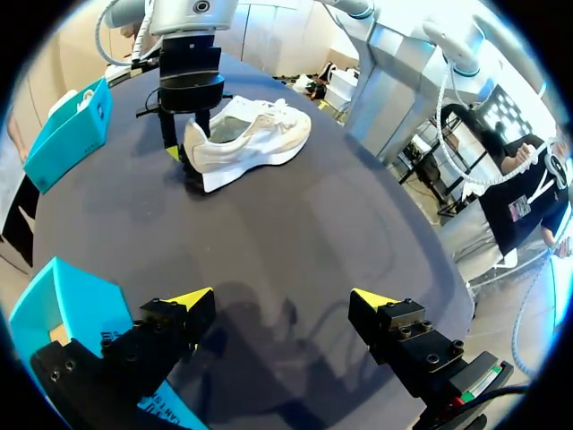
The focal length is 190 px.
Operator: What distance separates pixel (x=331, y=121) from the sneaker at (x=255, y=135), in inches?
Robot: About 13.5 inches
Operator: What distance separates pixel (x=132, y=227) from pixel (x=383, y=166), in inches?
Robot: About 23.5 inches
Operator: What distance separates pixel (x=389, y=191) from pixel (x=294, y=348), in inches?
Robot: About 15.8 inches
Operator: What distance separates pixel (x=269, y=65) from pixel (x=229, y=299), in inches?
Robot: About 108.3 inches
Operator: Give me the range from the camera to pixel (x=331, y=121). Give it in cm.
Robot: About 50.8 centimetres
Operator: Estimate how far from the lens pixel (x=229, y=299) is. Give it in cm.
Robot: About 23.7 centimetres
